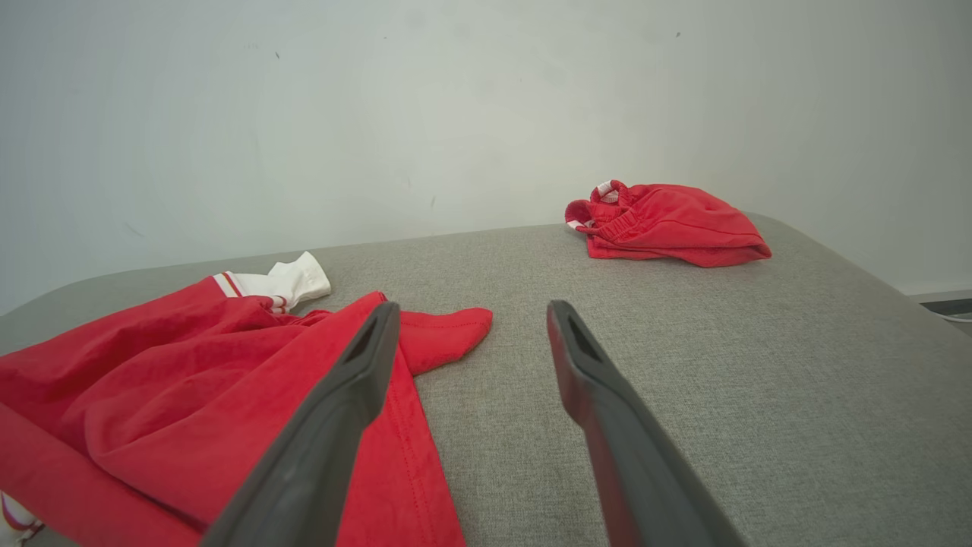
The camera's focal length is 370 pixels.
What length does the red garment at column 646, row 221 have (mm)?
around 180 mm

